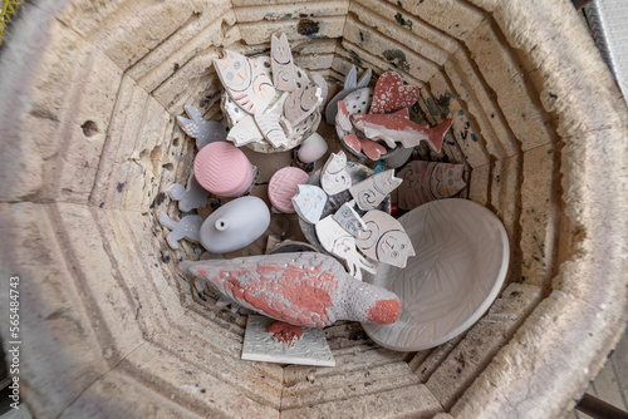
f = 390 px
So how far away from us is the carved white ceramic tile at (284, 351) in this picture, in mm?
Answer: 535 mm.
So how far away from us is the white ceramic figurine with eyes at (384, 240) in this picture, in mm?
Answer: 581 mm.
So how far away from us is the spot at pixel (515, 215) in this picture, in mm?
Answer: 514 mm.
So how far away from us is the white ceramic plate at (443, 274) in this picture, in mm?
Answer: 571 mm.
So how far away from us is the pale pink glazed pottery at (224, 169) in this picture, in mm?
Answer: 583 mm.
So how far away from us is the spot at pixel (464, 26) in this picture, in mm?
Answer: 478 mm.
